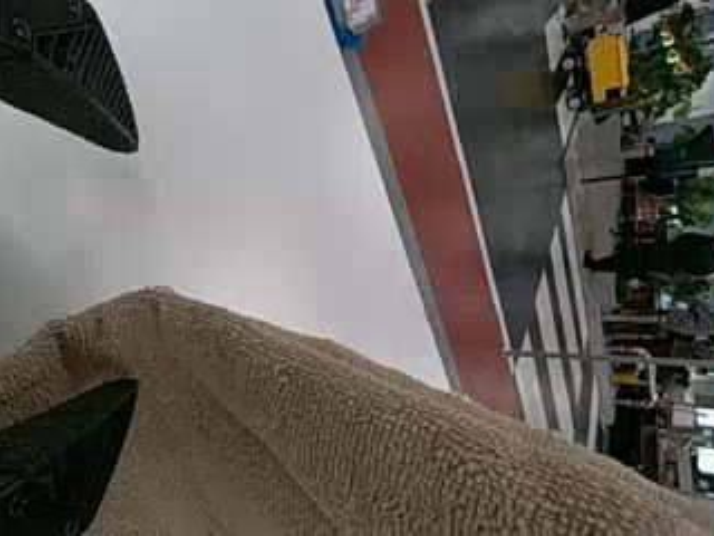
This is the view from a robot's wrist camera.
### Tell me the distance from the viewpoint to the surface at x=512, y=182. A rough figure will do.
13 ft.

### Compare the surface at x=650, y=298 with the surface at x=458, y=130: which one is closer to the camera?
The surface at x=458, y=130.

### What is the true 3D distance from the surface at x=384, y=237 to the surface at x=650, y=298? A rough figure will do.
24 ft.

### Distance of the surface at x=409, y=157 from the lens? A rough figure will do.
8 ft.

### If I drew a straight line from the surface at x=458, y=130 to the surface at x=409, y=157, how long would it be? A rough figure will do.
2 ft.

### Compute the norm of the vector from the surface at x=512, y=182 to the surface at x=433, y=182. A rough figure will do.
5 ft.

